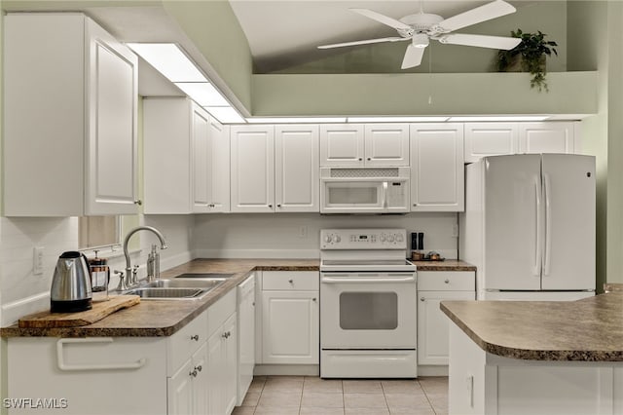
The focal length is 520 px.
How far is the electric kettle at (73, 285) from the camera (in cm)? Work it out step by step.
Opposite edges: (71, 250), (70, 312)
Physical span: about 25.0 cm
Span in pixels = sqrt((71 - 70)^2 + (312 - 250)^2) = 62 px
Distance from the camera = focal length * physical span / span in pixels = 520 * 25.0 / 62 = 209.7 cm
